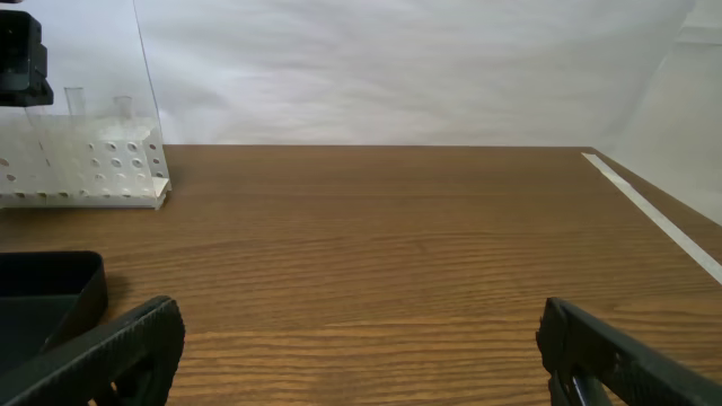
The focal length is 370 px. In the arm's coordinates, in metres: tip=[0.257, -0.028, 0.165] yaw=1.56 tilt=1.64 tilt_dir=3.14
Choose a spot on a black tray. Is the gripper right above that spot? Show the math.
Black tray: at (53, 291)
Spot straight below the gripper: below the image
Error right in the image ~ -0.262 m
Error up in the image ~ 0.142 m
Image right, in the arm's axes = (cos(yaw), sin(yaw)) = (cos(1.56), sin(1.56)) = (0.011, 1.000)
Image up, in the arm's axes = (-sin(yaw), cos(yaw)) = (-1.000, 0.011)
Move = error right * image right + error up * image up = -0.262 * (0.011, 1.000) + 0.142 * (-1.000, 0.011) = (-0.145, -0.260) m
Goal = tip + move = (0.257, -0.028) + (-0.145, -0.260) = (0.112, -0.288) m
Distance to move = sqrt((-0.145)**2 + (-0.260)**2) = 0.298 m
Lined up (within 0.02 m)? 0.298 >= 0.02, so no
